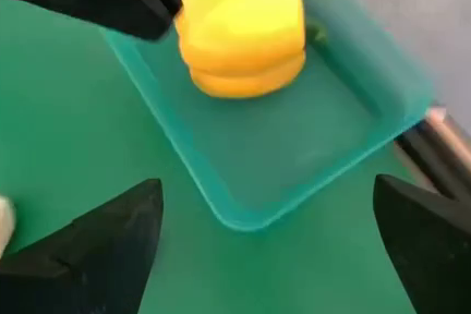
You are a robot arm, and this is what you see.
1. Sideways distance, fingertips to the yellow pepper?
0.1cm left
2. By how much should the gripper move forward to bring its tips level with the translucent teal basket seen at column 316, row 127?
(a) 24.6cm (b) 14.1cm
(b) 14.1cm
3. Left of the end effector or right of it, where's the translucent teal basket?
(a) right (b) left
(a) right
4. How far do you have to raise or lower the gripper, in its own frame, to point straight at the yellow pepper?
(a) 4.2cm up (b) 4.2cm down
(a) 4.2cm up
